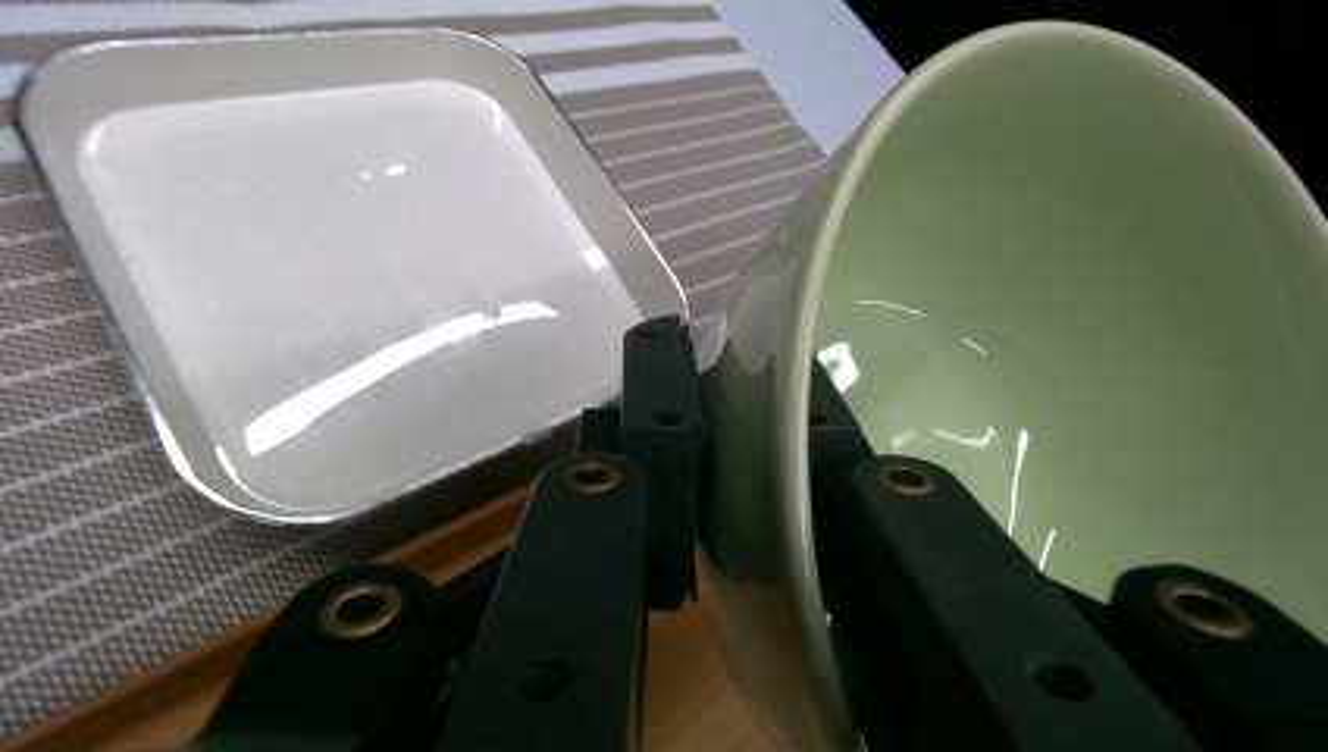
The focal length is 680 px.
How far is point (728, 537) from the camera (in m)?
0.08
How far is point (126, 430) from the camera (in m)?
0.16
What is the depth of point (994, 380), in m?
0.13
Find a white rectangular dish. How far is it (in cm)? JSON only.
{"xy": [374, 267], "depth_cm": 20.4}
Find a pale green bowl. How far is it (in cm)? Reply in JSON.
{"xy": [1038, 271], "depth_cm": 11.6}
